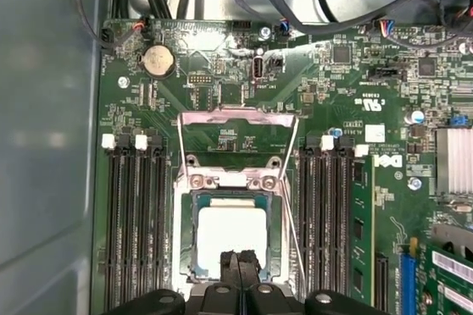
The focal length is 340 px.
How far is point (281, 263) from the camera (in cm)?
21.7
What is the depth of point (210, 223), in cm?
21.1
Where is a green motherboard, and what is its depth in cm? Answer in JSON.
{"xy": [326, 123], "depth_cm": 22.3}
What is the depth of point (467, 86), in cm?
22.4
